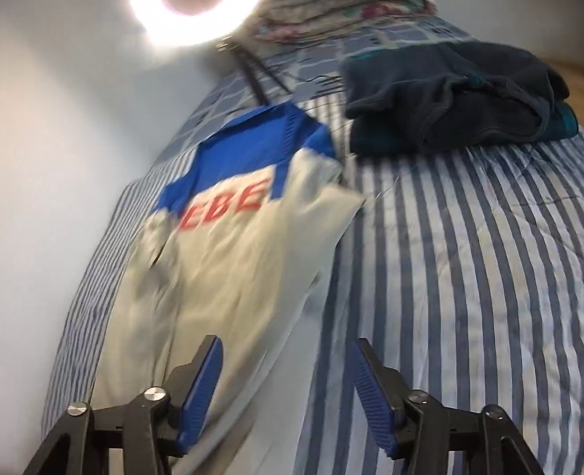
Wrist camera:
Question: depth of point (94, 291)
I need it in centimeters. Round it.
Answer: 41 cm

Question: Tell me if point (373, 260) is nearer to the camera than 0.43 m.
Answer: yes

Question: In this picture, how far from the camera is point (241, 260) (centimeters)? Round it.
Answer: 26 cm

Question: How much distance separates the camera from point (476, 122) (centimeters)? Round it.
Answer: 22 cm

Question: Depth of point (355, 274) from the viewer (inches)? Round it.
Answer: 9 in

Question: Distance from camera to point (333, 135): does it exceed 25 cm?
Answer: yes

